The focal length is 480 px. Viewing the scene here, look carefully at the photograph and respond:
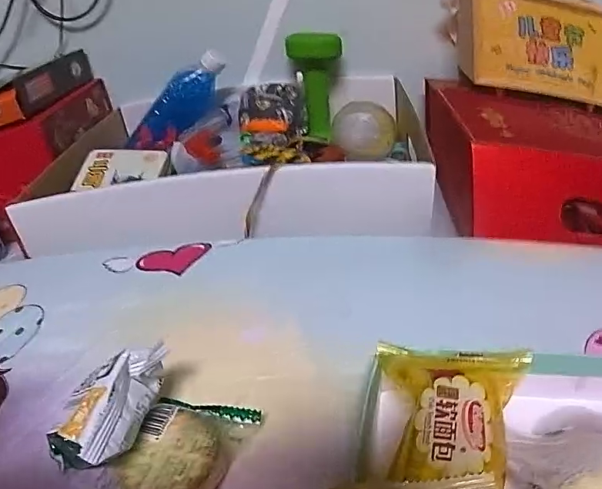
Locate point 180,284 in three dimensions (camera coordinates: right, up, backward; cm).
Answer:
(-8.4, -2.7, -32.4)

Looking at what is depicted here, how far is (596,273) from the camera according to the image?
310 millimetres

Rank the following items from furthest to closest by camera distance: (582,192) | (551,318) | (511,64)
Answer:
(511,64)
(582,192)
(551,318)

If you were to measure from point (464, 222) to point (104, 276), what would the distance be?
0.319 meters

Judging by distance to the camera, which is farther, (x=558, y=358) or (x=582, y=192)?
(x=582, y=192)

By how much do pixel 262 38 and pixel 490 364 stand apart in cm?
55.9

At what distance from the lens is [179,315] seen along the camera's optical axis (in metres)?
0.297

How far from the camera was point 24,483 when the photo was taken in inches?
7.60

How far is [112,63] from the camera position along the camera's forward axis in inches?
25.38

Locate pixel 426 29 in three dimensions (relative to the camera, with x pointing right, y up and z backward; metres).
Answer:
(0.174, 0.297, -0.581)

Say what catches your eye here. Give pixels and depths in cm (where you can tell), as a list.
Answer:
- clear wrapper (169, 468)
- yellow bread packet (446, 425): 16.0 cm
- white-and-green packet (109, 411): 18.0 cm
- red box (578, 179): 38.6 cm

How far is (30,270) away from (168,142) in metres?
0.270

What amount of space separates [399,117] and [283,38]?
0.187 metres

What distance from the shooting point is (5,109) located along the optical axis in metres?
0.491

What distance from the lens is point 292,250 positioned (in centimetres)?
35.2

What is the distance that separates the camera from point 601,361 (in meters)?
0.209

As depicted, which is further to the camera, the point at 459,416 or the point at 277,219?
the point at 277,219

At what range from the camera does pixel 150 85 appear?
26.14 inches
